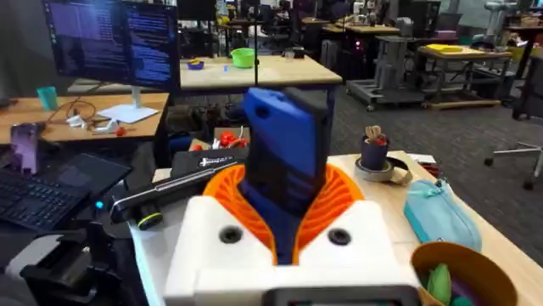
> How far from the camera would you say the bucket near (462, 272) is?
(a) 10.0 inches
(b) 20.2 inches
b
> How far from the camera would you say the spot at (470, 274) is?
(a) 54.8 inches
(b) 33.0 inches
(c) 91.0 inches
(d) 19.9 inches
d
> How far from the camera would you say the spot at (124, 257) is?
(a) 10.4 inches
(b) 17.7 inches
a
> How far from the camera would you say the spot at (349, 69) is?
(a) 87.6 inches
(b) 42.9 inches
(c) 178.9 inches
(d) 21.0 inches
c
